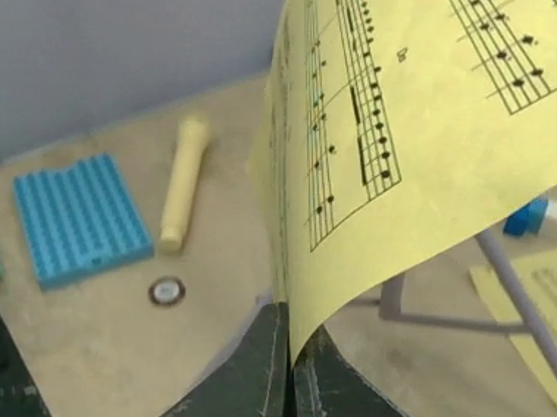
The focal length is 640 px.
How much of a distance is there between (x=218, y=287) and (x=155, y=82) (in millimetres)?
438

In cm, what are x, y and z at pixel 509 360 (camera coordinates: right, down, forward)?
(22.6, 14.9, 61.1)

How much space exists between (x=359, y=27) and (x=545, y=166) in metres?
0.07

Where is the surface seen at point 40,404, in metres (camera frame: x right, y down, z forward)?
(-0.219, 0.181, 0.582)

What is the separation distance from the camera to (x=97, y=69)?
0.94 m

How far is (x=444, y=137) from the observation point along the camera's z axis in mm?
105

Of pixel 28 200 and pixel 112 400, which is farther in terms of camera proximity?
pixel 28 200

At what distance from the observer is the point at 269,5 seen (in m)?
1.05

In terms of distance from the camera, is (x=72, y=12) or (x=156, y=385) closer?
(x=156, y=385)

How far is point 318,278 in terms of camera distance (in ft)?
0.36

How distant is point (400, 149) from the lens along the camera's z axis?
0.11 metres

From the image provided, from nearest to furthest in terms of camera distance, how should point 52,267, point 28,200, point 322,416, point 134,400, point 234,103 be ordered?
point 322,416 < point 134,400 < point 52,267 < point 28,200 < point 234,103

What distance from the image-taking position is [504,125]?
9.7cm

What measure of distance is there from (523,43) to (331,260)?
48mm

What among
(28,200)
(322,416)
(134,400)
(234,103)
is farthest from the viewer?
(234,103)

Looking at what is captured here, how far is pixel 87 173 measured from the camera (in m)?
0.81

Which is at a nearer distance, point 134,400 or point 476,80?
point 476,80

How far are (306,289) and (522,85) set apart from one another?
49 millimetres

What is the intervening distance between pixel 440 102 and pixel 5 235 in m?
0.74

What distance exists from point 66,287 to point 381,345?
34.3 centimetres

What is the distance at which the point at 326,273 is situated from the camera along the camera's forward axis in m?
0.11

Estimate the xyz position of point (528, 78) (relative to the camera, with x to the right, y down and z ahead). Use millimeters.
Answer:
(39, -20, 99)

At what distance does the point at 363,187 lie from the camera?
0.11 meters
